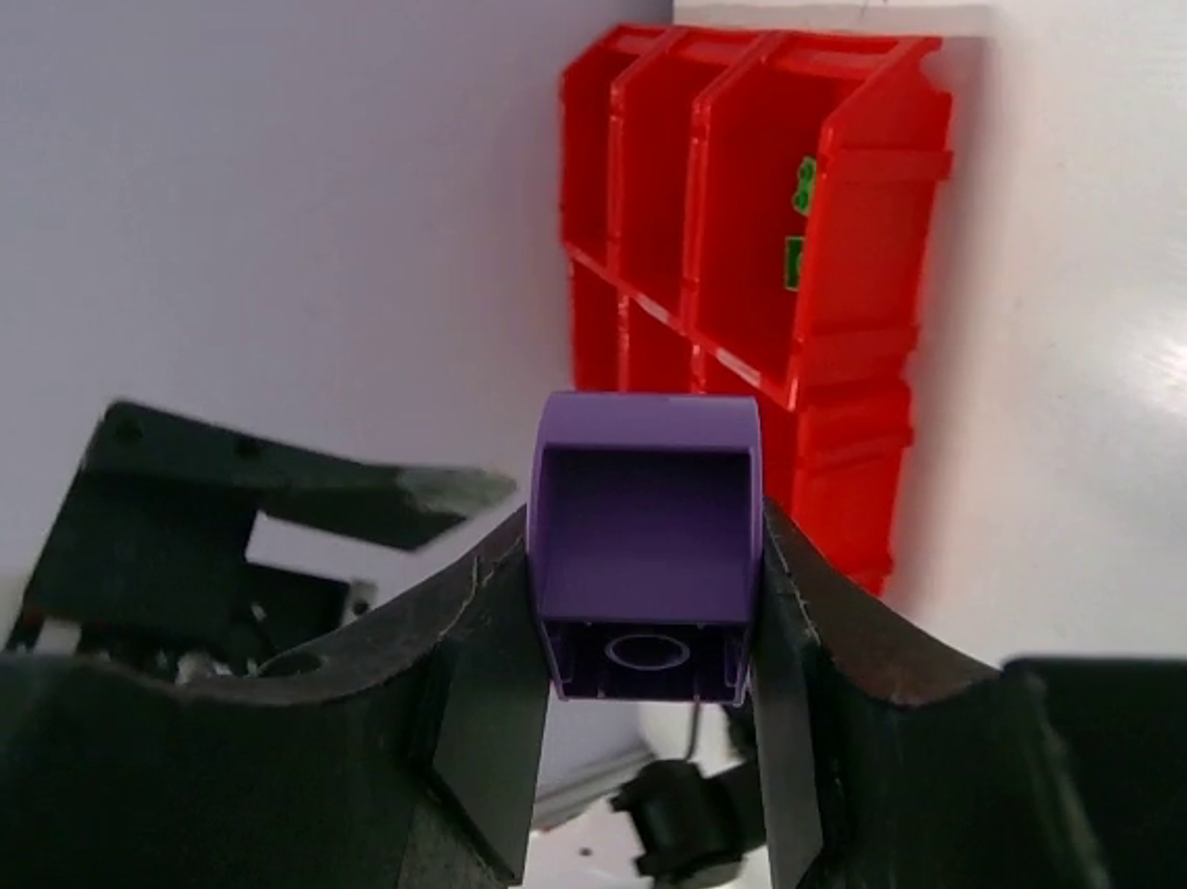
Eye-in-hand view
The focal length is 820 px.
**Question:** Would the joined purple studded plastic block make it through a 2 cm-wide passage?
**Answer:** Nope.

**Question:** please estimate depth for the joined purple studded plastic block
In cm, please.
**Answer:** 12.2 cm.

